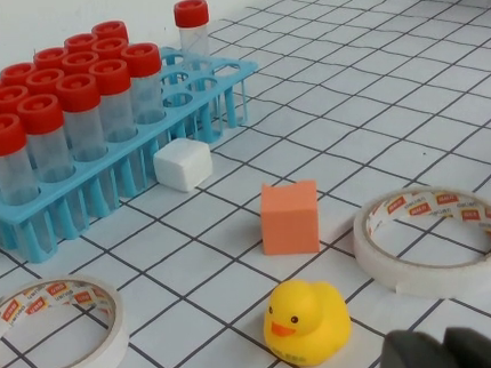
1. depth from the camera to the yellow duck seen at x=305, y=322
About 14.8 in.
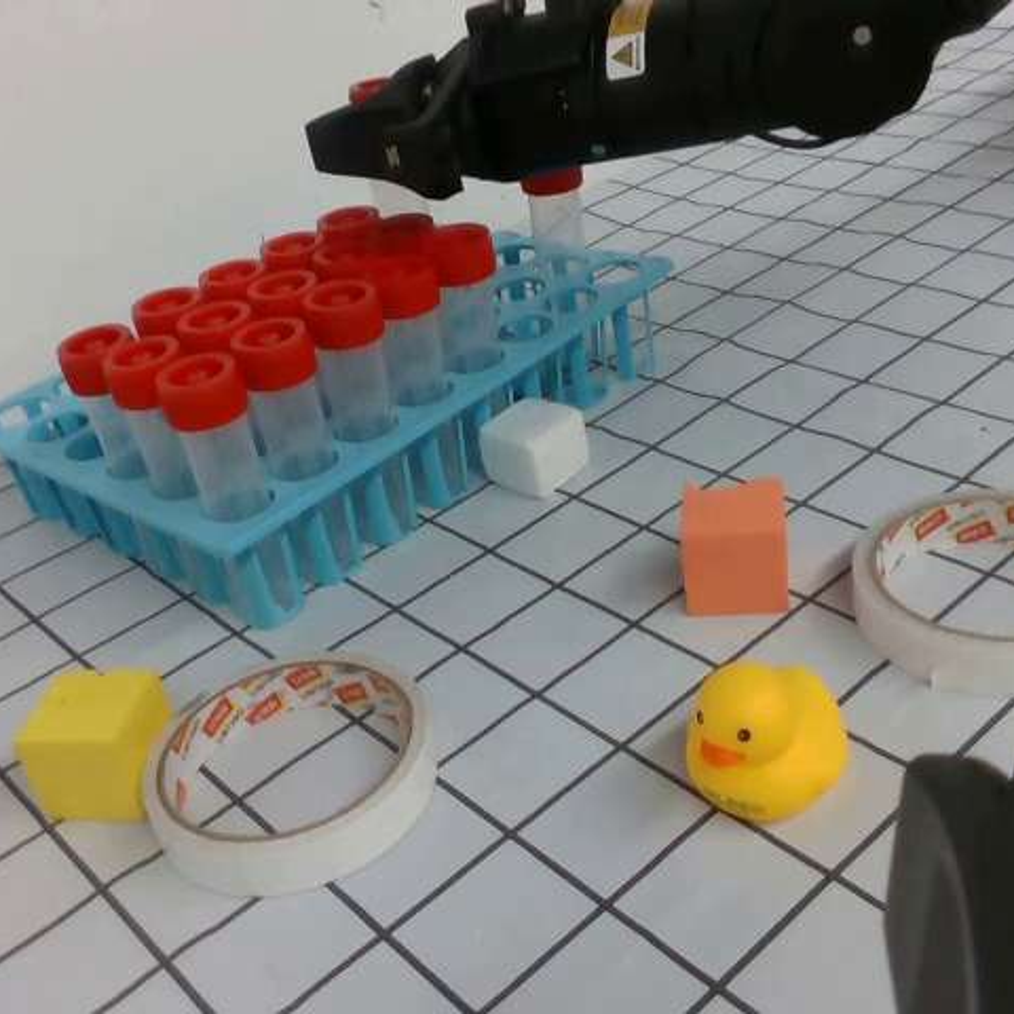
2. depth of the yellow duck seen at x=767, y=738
About 14.8 in.
